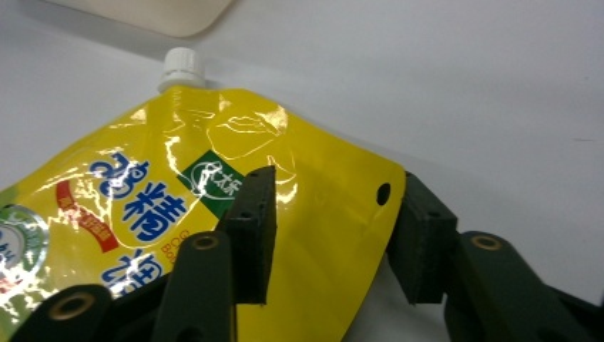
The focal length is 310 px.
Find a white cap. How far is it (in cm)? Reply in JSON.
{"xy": [183, 66], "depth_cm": 14.7}
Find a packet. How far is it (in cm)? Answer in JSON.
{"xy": [137, 188], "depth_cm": 12.9}
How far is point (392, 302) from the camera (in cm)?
10.6
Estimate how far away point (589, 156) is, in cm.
11.7
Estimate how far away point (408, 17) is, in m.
0.167
